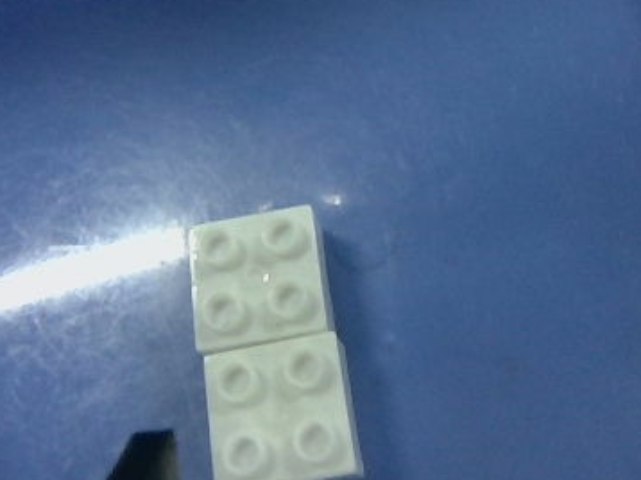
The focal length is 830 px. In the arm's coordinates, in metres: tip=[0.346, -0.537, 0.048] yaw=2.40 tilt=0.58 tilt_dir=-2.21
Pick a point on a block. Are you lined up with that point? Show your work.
Block: pixel (280, 405)
Spot straight below the gripper: (429, 468)
Gap right in the picture ~ -0.033 m
Gap up in the picture ~ 0.012 m
Picture right, in the arm's axes = (cos(yaw), sin(yaw)) = (cos(2.40), sin(2.40)) = (-0.737, 0.675)
Picture up, in the arm's axes = (-sin(yaw), cos(yaw)) = (-0.675, -0.737)
Move = gap right * picture right + gap up * picture up = -0.033 * (-0.737, 0.675) + 0.012 * (-0.675, -0.737) = (0.016, -0.031) m
Goal = tip + move = (0.346, -0.537) + (0.016, -0.031) = (0.362, -0.568) m
Distance to move = sqrt(0.016**2 + (-0.031)**2) = 0.035 m
Lined up (within 0.02 m)? 0.035 >= 0.02, so no
